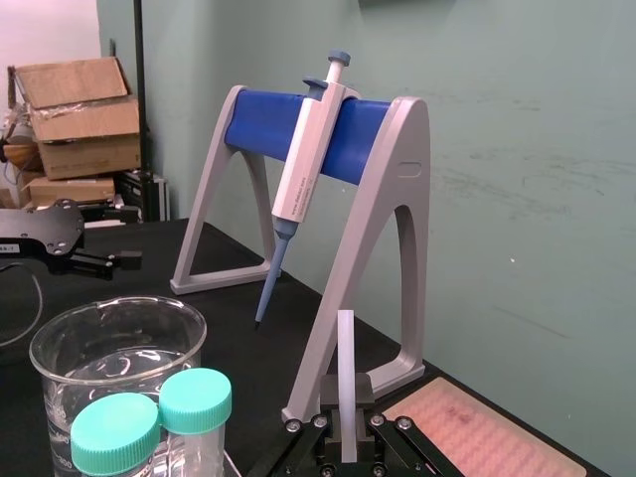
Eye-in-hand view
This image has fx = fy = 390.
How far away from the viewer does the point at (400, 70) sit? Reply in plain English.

From the viewpoint of this photo, the point at (400, 70) is 74.4 centimetres away.

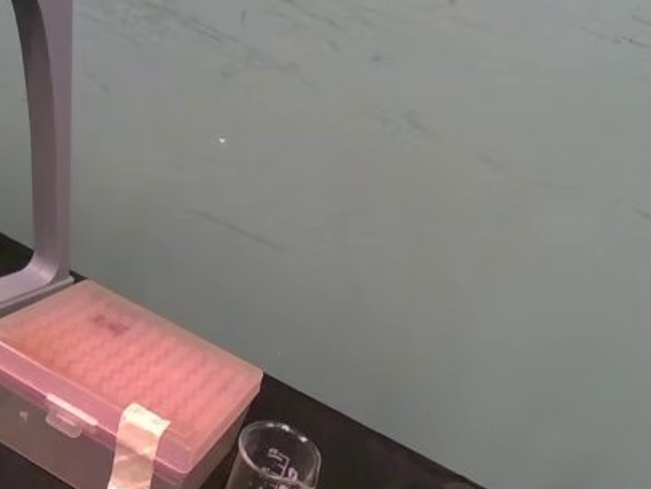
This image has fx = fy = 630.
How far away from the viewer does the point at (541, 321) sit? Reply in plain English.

From the viewpoint of this photo, the point at (541, 321) is 63.1 centimetres away.

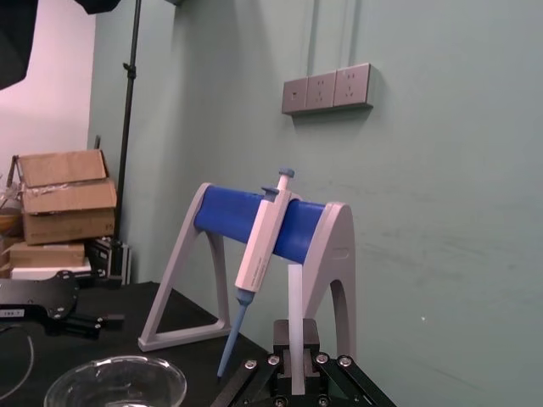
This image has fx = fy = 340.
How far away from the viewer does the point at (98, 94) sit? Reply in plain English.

From the viewpoint of this photo, the point at (98, 94) is 232.4 centimetres away.

